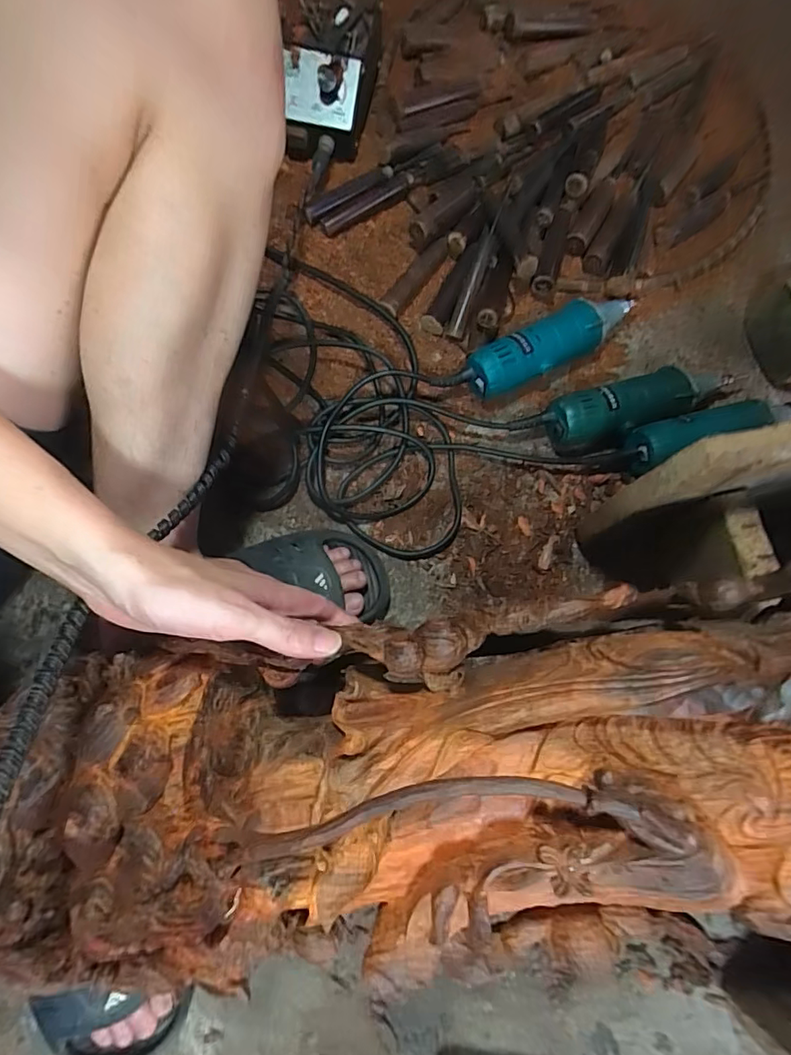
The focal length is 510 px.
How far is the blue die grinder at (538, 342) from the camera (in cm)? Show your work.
Opposite edges: (469, 382), (633, 301)
Actual size ≈ 19.5 cm
Apparent size = sqrt((633 - 469)^2 + (382 - 301)^2) = 183 px
Distance from the camera = focal length * actual size / apparent size = 510 * 19.5 / 183 = 54.3 cm
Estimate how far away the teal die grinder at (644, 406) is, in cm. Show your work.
Opposite edges: (546, 432), (731, 379)
Actual size ≈ 20.5 cm
Apparent size = sqrt((731 - 546)^2 + (432 - 379)^2) = 192 px
Distance from the camera = focal length * actual size / apparent size = 510 * 20.5 / 192 = 54.5 cm
